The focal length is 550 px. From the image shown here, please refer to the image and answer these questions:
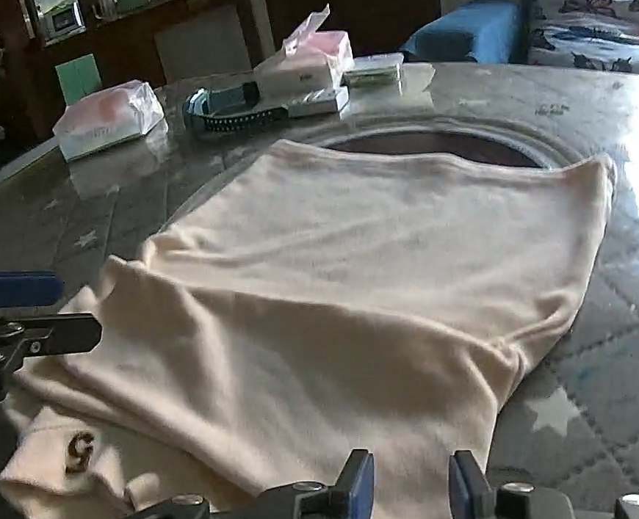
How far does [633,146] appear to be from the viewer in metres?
0.38

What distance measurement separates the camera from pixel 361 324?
226mm

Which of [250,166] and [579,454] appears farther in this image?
[250,166]

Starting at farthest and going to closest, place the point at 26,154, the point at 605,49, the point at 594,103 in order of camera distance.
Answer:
the point at 26,154 → the point at 605,49 → the point at 594,103

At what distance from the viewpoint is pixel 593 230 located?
0.27 m

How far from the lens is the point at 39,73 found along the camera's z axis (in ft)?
12.38

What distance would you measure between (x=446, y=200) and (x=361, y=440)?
0.668 ft

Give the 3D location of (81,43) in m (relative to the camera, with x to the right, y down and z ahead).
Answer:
(-1.165, -1.049, 2.302)

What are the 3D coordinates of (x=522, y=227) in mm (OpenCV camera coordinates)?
(118, -20, 305)

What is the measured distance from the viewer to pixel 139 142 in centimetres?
62.6

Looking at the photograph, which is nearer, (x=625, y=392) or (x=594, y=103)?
(x=625, y=392)

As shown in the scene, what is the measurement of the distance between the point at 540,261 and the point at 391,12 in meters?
2.41

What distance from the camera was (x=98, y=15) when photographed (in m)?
2.55

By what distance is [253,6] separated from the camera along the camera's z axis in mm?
2522

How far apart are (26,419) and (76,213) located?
0.29m

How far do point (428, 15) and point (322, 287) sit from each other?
2.34m

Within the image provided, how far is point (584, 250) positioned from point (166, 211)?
31.8 cm

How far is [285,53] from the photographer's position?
57.7 cm

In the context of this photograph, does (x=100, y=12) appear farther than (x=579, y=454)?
Yes

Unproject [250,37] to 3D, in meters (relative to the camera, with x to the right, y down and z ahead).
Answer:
(-0.374, -1.120, 2.594)

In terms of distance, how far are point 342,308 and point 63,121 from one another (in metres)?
0.56

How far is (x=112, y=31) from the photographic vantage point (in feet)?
7.24

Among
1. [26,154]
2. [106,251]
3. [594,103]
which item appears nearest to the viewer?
[106,251]
